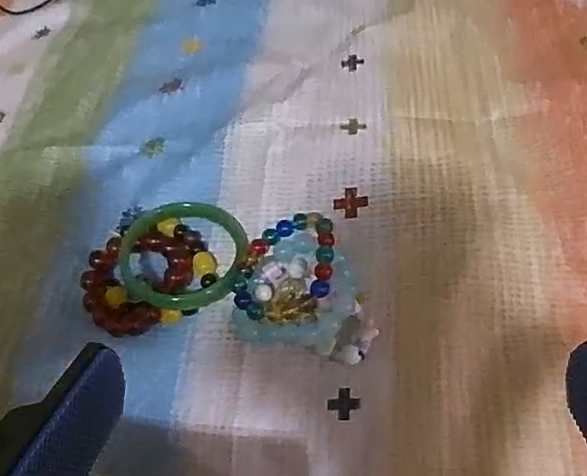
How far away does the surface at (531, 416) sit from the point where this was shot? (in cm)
It's about 23.1 centimetres away.
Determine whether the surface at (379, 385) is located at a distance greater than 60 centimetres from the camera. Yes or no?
no
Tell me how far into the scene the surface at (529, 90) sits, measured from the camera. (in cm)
Somewhere near 33.0 centimetres.
